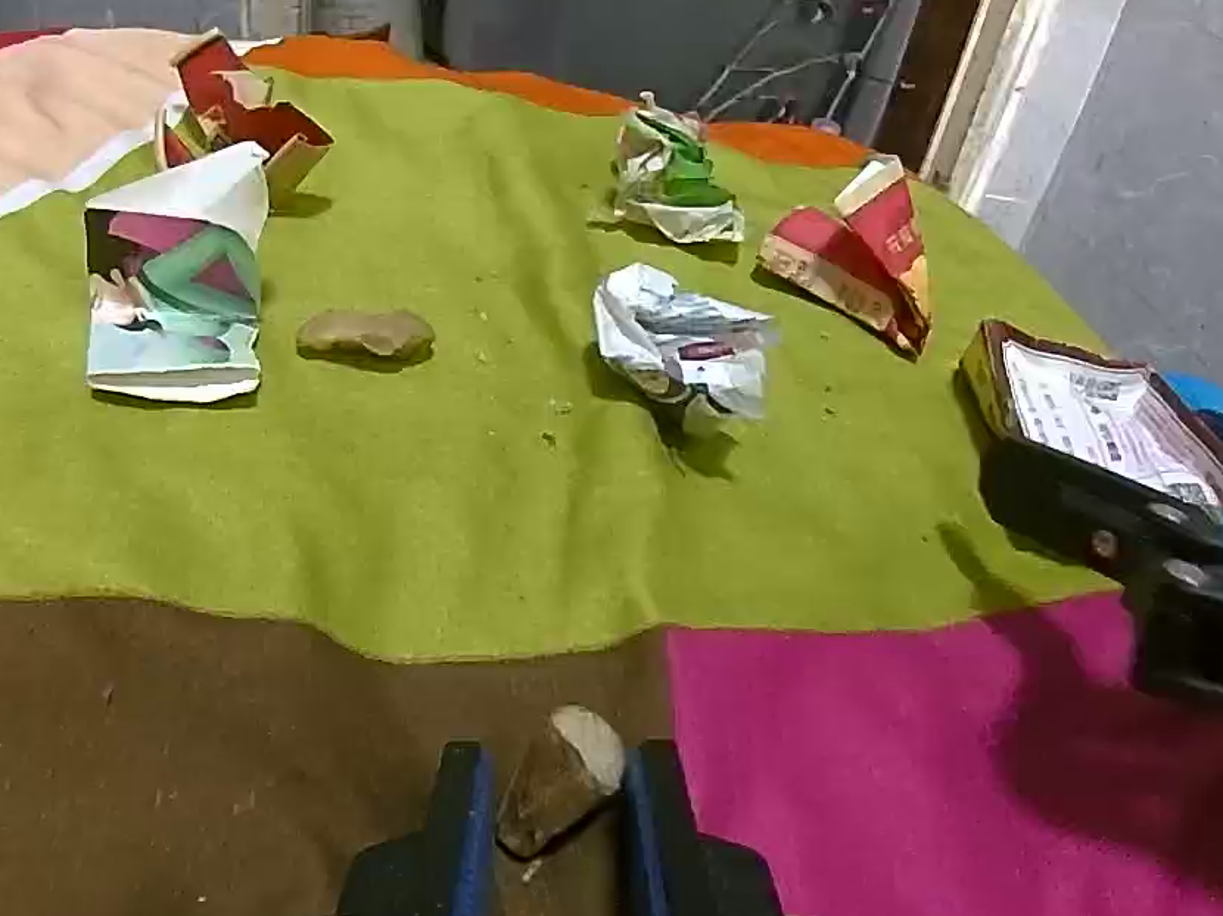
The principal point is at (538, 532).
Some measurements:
(1) Please state where the white packet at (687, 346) is relative to the camera as three numbers (x, y, z) in inches, using axes x right, y down, z forward.
Solution: (1.1, -1.6, 7.3)
